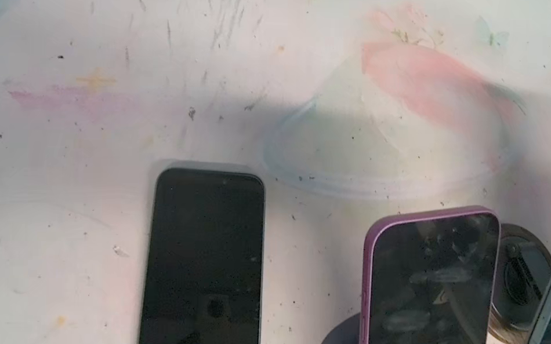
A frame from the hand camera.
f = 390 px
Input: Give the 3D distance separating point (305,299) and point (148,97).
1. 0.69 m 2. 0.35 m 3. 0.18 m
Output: 3
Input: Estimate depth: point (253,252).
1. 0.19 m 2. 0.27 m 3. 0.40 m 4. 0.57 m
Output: 2
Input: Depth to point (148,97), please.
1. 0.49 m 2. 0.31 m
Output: 2
